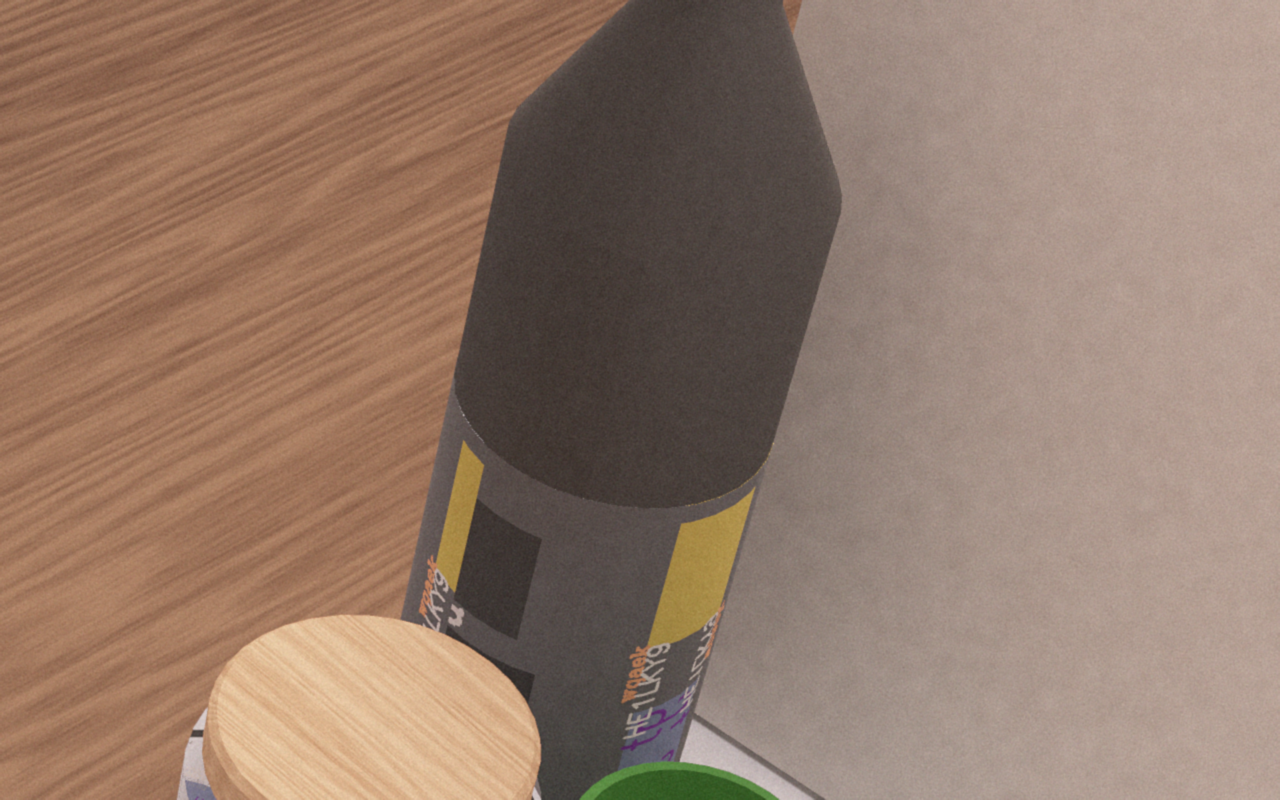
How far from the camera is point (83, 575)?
217.9cm

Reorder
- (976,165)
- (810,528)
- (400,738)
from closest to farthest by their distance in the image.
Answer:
1. (400,738)
2. (976,165)
3. (810,528)

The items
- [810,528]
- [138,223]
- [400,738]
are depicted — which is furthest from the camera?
[138,223]

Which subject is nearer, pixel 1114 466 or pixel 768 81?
pixel 768 81

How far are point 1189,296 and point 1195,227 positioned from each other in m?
0.02

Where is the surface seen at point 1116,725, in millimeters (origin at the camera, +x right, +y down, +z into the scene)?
(133, 91, 975)

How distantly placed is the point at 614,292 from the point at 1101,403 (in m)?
0.15

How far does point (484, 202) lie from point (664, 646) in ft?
5.44

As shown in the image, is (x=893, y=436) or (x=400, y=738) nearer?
(x=400, y=738)

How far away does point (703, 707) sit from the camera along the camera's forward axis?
3.512 ft

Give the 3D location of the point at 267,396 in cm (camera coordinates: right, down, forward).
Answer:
(-25.2, -0.2, 235.4)

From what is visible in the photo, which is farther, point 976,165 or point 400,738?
point 976,165

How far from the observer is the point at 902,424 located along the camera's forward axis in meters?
0.98

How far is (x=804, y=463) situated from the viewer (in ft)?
3.29

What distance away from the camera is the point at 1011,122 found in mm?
911

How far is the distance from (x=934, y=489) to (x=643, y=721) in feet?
0.34

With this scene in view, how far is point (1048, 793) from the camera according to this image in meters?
1.00

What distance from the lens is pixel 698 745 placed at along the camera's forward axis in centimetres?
106.7

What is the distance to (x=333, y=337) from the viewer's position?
2.42 meters

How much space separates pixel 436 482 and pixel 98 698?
3.922 ft

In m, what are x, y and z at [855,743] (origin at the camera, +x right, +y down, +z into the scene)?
(0.064, 0.102, 1.038)

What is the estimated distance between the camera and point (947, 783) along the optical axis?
1023mm

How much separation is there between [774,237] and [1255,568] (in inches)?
6.56
